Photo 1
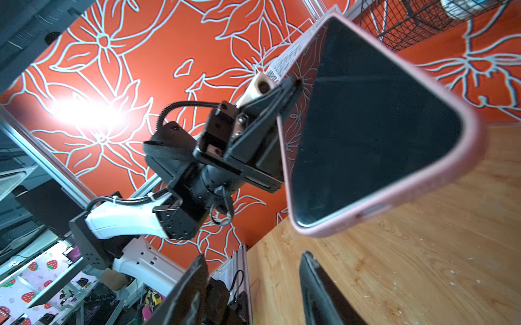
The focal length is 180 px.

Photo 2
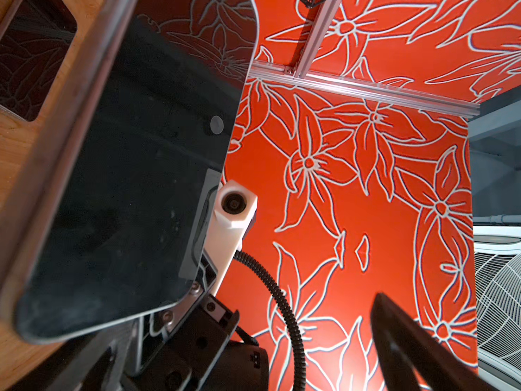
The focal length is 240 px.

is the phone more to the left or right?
left
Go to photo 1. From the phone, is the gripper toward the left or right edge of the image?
left
